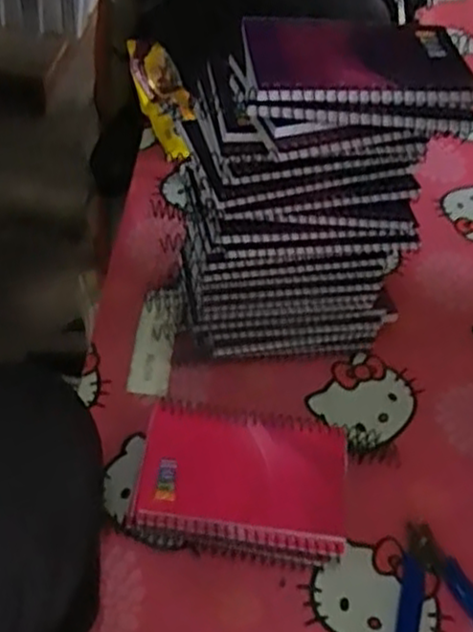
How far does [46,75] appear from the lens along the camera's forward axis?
6.884 feet

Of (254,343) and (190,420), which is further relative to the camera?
(254,343)

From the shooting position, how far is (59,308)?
1681 mm

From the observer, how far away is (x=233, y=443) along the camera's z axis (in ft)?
1.61

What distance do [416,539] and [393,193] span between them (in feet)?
0.74

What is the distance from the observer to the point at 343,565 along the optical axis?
0.48 metres

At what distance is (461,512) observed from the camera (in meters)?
0.52

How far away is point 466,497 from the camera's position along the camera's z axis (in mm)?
523

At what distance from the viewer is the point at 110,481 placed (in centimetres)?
50.4

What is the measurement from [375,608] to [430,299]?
284 millimetres

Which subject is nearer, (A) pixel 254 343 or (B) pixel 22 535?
(B) pixel 22 535

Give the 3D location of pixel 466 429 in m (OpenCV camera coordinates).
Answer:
(0.171, 0.085, 0.563)

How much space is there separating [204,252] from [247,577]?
0.21 metres

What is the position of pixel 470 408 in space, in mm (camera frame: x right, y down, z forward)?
(178, 71, 577)

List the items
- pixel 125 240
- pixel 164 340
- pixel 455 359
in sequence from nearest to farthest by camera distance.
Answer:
pixel 164 340
pixel 455 359
pixel 125 240

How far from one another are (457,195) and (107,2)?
43.3 centimetres

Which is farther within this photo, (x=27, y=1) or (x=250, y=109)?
(x=27, y=1)

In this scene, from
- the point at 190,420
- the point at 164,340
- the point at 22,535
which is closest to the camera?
the point at 22,535

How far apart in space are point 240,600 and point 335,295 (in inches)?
8.69

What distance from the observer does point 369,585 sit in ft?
1.55

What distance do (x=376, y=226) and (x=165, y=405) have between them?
0.618ft

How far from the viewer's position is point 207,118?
445 millimetres

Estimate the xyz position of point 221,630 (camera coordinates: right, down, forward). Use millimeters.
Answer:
(-9, 189, 441)
